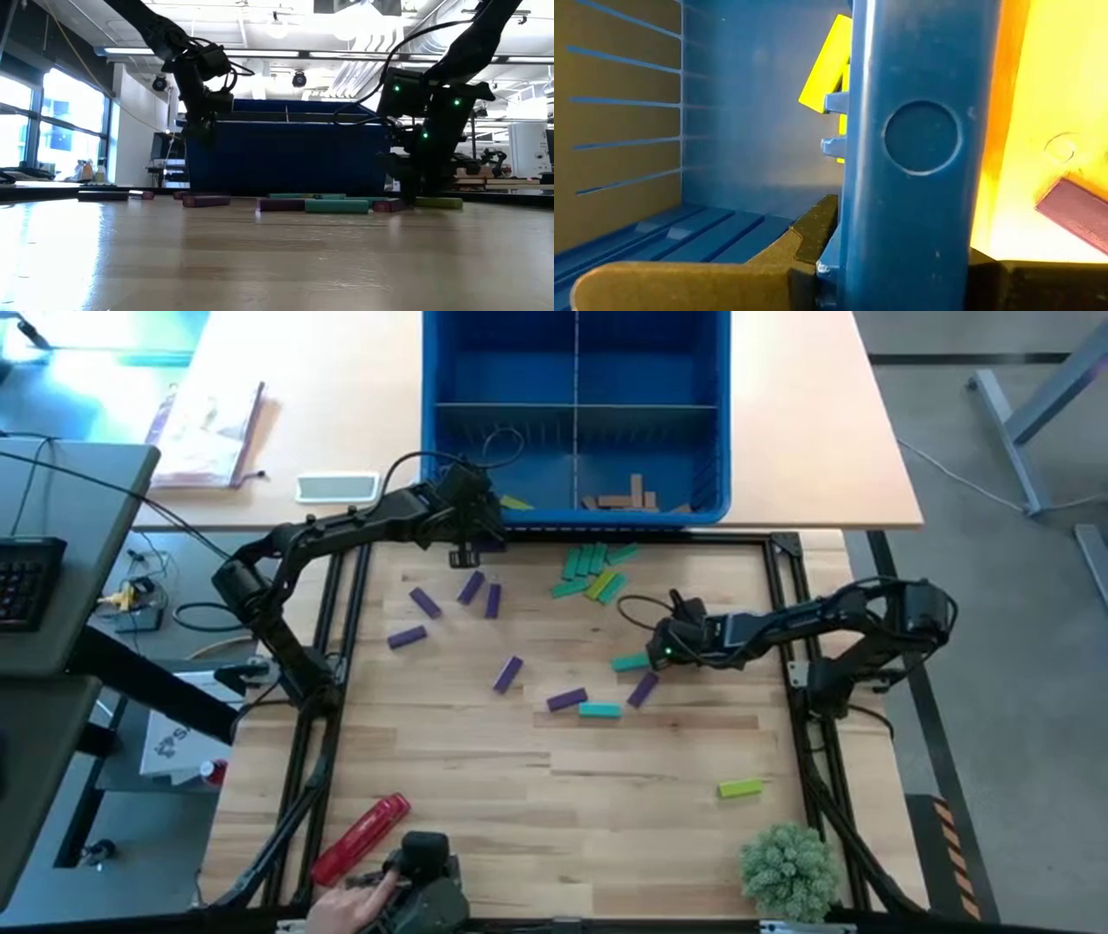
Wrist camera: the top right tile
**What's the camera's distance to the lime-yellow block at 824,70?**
24.8 centimetres

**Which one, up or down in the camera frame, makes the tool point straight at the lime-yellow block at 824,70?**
up

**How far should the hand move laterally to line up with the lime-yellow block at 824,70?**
left by 1.8 centimetres

